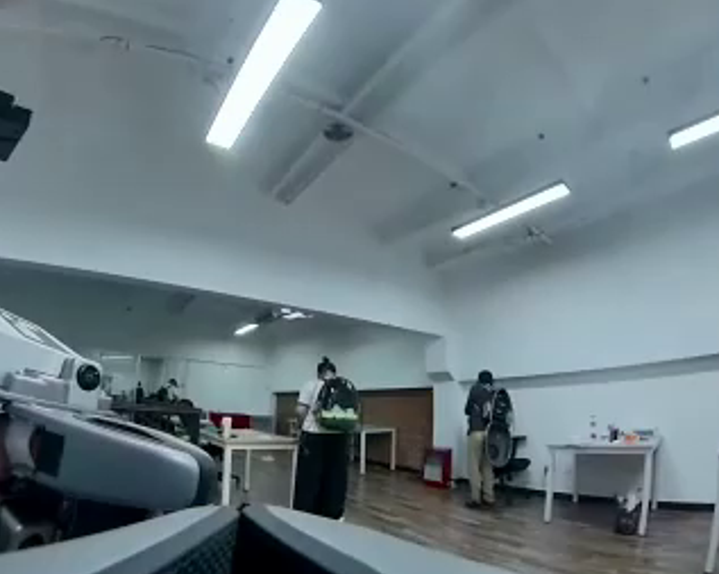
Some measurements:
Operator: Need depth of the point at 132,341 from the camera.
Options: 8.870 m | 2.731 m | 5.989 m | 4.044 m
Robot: 4.044 m
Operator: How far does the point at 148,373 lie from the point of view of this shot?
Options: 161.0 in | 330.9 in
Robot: 161.0 in
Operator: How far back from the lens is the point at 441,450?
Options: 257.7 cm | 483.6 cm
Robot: 483.6 cm
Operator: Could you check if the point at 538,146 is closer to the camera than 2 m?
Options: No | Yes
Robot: No
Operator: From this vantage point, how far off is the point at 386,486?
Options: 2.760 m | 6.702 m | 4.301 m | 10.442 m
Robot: 4.301 m
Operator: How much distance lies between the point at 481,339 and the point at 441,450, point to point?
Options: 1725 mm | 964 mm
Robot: 1725 mm
